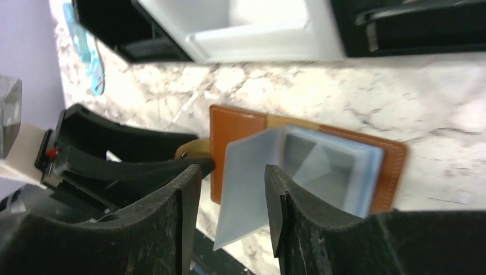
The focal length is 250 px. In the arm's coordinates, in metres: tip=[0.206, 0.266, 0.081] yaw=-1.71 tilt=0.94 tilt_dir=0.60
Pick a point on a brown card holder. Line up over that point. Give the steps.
Brown card holder: at (236, 123)
Going straight down, the gripper lands at: (264, 158)
Offset right in the image ≈ -0.056 m
Offset up in the image ≈ 0.014 m
Image right, in the arm's axes = (cos(yaw), sin(yaw)) = (cos(-1.71), sin(-1.71)) = (-0.139, -0.990)
Image up, in the arm's axes = (-sin(yaw), cos(yaw)) = (0.990, -0.139)
Move = offset right · image right + offset up · image up = -0.056 · (-0.139, -0.990) + 0.014 · (0.990, -0.139) = (0.022, 0.053) m
Target = tip + move = (0.206, 0.266) + (0.022, 0.053) = (0.228, 0.319) m
Length of the move = √(0.022² + 0.053²) = 0.057 m
Already lined up (within 0.02 m)? 0.057 ≥ 0.02, so no
